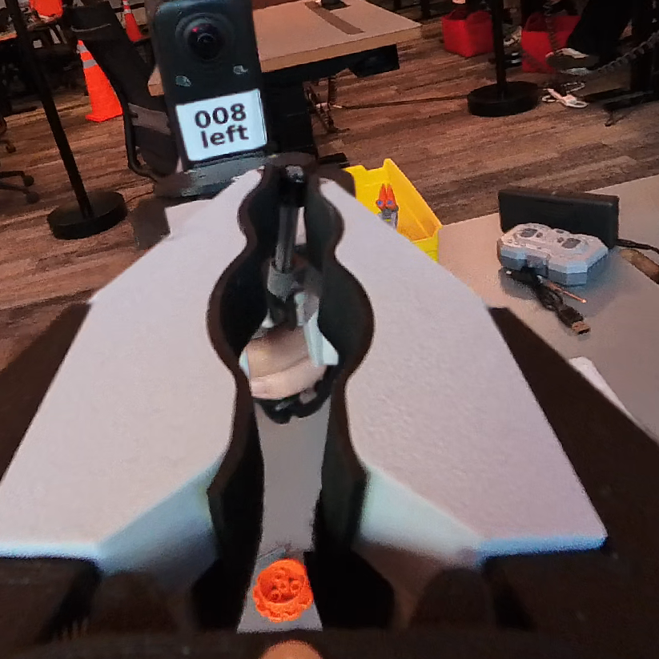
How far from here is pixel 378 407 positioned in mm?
82

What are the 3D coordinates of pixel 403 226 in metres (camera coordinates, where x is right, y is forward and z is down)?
(0.081, 0.713, -0.124)

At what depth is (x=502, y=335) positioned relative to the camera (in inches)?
3.62

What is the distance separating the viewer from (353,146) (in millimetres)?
3309

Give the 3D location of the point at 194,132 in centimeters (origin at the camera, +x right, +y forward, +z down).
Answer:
(-6.4, 28.9, -9.5)

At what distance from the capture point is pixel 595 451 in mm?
78

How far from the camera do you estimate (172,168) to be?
2191 millimetres

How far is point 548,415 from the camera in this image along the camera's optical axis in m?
0.08

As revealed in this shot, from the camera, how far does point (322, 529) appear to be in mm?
471

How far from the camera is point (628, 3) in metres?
3.26

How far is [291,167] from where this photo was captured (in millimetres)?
141
